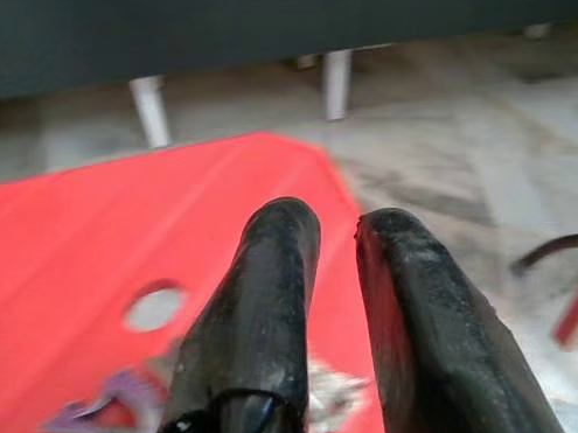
- Give the depth of the point at (392, 227) relative to the camera.
- The depth of the point at (392, 227) is 0.079 meters.
- how far away is the point at (237, 35) from the camera in this shot
- The point at (237, 35) appears at a camera distance of 0.847 meters.
- Estimate how far the point at (392, 227) lies from the point at (124, 197) in the physical scene.
- As the crow flies, the point at (124, 197) to the point at (392, 227) is 0.251 meters.
